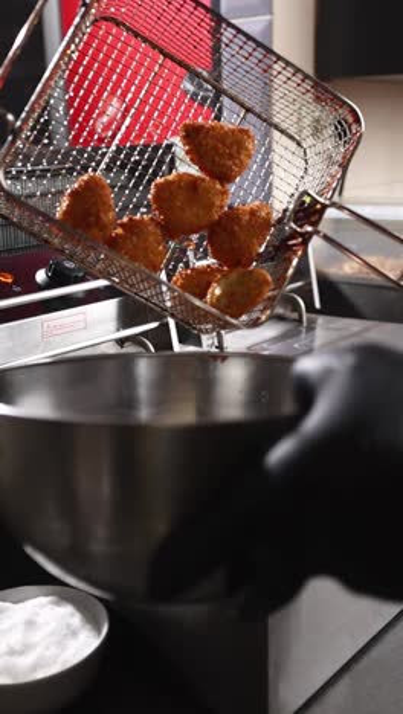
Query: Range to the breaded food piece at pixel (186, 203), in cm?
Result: That's 95.5 centimeters.
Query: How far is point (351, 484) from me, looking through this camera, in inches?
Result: Close to 23.6 inches.
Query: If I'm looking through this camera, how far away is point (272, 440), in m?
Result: Close to 0.590 meters.
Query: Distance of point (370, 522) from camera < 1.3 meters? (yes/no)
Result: yes
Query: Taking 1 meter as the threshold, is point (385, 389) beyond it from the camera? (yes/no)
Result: no
